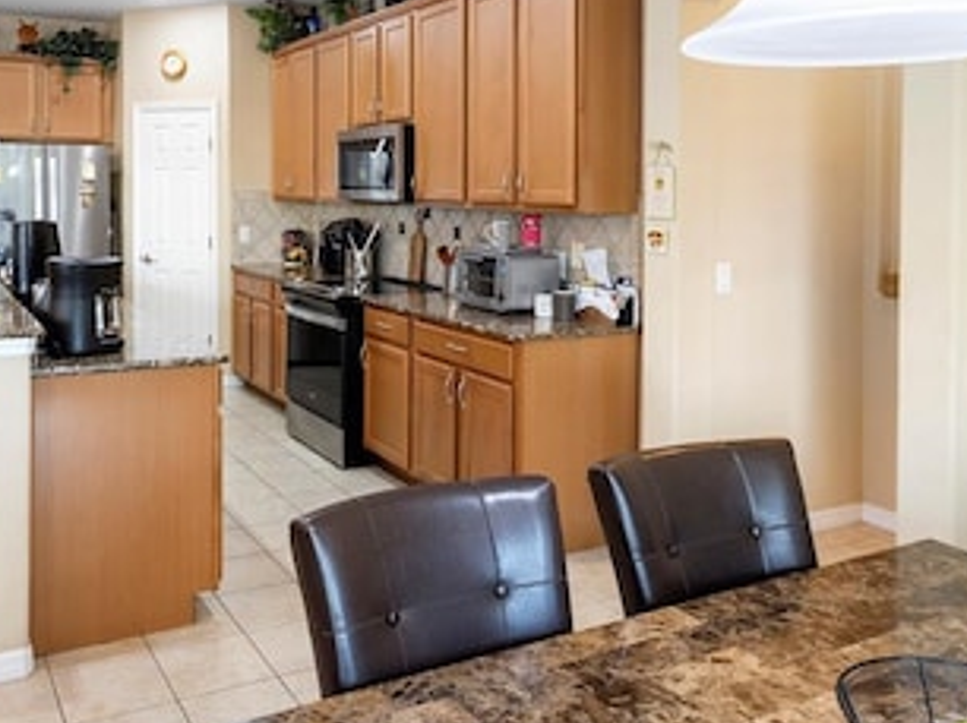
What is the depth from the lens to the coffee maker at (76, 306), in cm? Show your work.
Edge pixels: (81, 257), (81, 357)
Physical size parallel to the image plane: about 33.2 cm
Apparent size = 357 - 257 = 100 px
Focal length: about 940 px
Depth = focal length * physical size / apparent size = 940 * 33.2 / 100 = 312.1 cm
